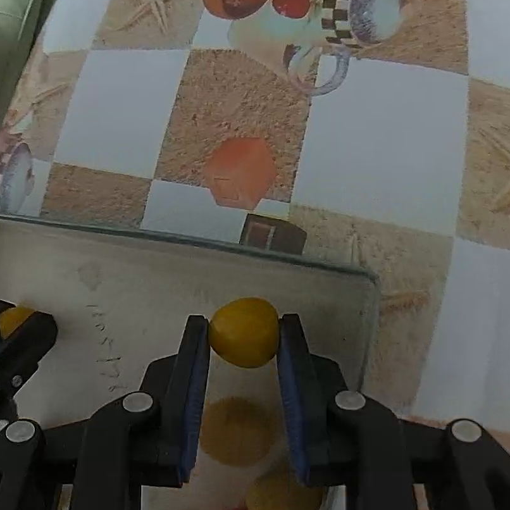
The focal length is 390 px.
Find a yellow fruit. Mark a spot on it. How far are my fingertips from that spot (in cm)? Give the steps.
Where the fingertips would meet: pixel (243, 337), depth ≈ 12.9 cm
Yellow fruit: pixel (244, 328), depth ≈ 11.0 cm
Forward = object depth - fingertip depth = 11.0 - 12.9 = -1.9 cm
Right of the fingertips ≈ 0.0 cm
Down from the fingertips ≈ -0.8 cm
Distance = √(forward² + right² + down²) = √((-1.9)² + 0.0² + (-0.8)²) = 2.1 cm
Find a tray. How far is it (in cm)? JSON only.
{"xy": [121, 293], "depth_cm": 15.5}
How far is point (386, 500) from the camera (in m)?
0.05
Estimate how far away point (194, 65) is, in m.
0.17
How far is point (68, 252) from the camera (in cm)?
16.6
